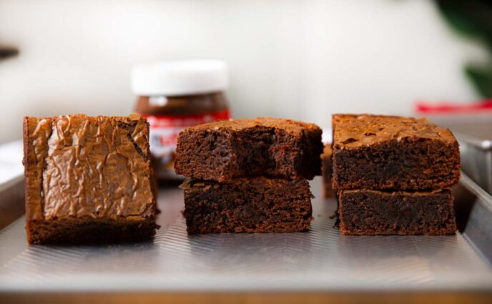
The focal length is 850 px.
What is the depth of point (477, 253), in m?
0.436
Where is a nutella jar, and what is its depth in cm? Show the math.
Pixel: (177, 104)
Endpoints: (156, 175), (199, 59)
Size in pixels = sqrt((199 - 156)**2 + (175 - 59)**2) = 124 px
Real size ~ 8.3 cm
Distance from the camera = focal length * real size / size in pixels = 850 * 8.3 / 124 = 56.9 cm
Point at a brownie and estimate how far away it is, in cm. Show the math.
Pixel: (250, 149)
Endpoints: (176, 151), (322, 146)
Size in pixels = sqrt((322 - 176)**2 + (151 - 146)**2) = 146 px
Real size ~ 8.1 cm
Distance from the camera = focal length * real size / size in pixels = 850 * 8.1 / 146 = 47.2 cm
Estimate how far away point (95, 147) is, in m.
0.460
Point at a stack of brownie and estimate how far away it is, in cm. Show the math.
Pixel: (249, 175)
Endpoints: (181, 185), (320, 165)
Size in pixels = sqrt((320 - 181)**2 + (185 - 165)**2) = 140 px
Real size ~ 7.8 cm
Distance from the camera = focal length * real size / size in pixels = 850 * 7.8 / 140 = 47.4 cm
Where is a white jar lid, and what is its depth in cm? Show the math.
Pixel: (179, 77)
Endpoints: (131, 80), (227, 74)
Size in pixels = sqrt((227 - 131)**2 + (80 - 74)**2) = 96 px
Real size ~ 6.3 cm
Distance from the camera = focal length * real size / size in pixels = 850 * 6.3 / 96 = 55.8 cm
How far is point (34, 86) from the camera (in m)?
0.651
